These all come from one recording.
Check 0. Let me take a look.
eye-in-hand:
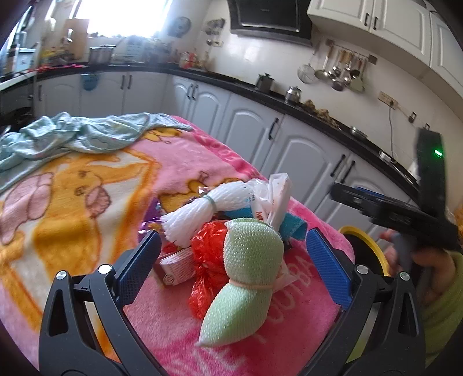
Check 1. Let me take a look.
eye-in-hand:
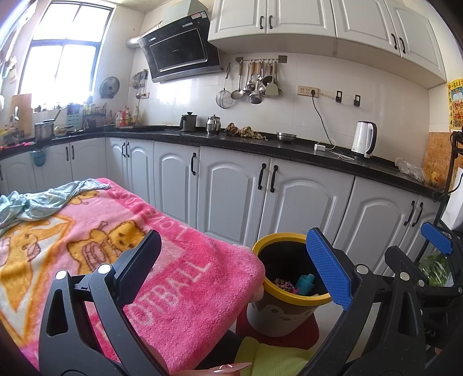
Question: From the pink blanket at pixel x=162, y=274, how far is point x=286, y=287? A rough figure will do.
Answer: 16 inches

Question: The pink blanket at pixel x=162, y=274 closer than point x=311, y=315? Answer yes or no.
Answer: yes

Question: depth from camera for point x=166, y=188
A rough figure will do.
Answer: 46 inches

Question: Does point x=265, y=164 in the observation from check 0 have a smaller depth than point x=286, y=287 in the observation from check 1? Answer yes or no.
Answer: no

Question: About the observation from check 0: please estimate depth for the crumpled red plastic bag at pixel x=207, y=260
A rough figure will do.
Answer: 7 inches

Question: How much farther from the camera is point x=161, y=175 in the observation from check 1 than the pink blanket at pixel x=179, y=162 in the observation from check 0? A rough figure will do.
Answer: 29 inches

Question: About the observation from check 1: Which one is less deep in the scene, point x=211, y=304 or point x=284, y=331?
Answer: point x=211, y=304

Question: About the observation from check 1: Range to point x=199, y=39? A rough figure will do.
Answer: 44 inches

